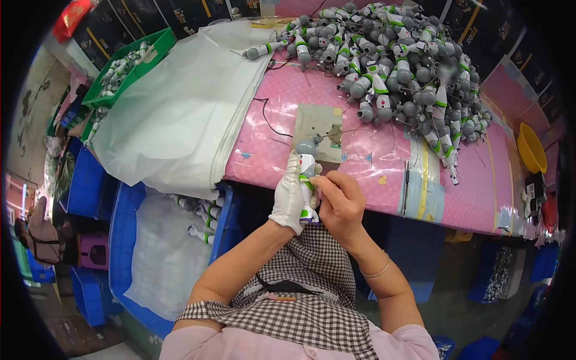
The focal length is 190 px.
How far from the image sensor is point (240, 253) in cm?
27.5

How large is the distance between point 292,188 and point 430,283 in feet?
3.335

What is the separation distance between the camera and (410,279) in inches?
26.99

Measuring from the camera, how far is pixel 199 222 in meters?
0.549

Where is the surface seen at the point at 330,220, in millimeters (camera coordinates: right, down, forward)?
(61, 58, 269)

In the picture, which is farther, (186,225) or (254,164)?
(186,225)

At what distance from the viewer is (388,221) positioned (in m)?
0.779

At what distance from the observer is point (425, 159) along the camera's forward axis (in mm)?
365

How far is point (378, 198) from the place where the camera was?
0.355 m

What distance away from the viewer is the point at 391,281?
0.269 metres

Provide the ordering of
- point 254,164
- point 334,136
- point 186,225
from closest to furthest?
point 334,136, point 254,164, point 186,225

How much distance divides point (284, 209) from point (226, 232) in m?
0.265

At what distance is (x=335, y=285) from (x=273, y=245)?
0.878 ft

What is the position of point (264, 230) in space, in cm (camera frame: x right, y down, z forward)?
(-3.7, 7.3, 27.0)

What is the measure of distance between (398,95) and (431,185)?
0.246m

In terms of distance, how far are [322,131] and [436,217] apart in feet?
1.134

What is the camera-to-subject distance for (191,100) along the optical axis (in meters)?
0.436

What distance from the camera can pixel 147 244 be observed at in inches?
20.67

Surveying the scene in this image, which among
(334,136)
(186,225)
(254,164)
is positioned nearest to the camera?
(334,136)

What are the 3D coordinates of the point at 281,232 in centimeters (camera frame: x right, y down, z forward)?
(-1.1, 7.7, 26.9)

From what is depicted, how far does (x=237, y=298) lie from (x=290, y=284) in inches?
6.23

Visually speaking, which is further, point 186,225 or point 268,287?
point 186,225
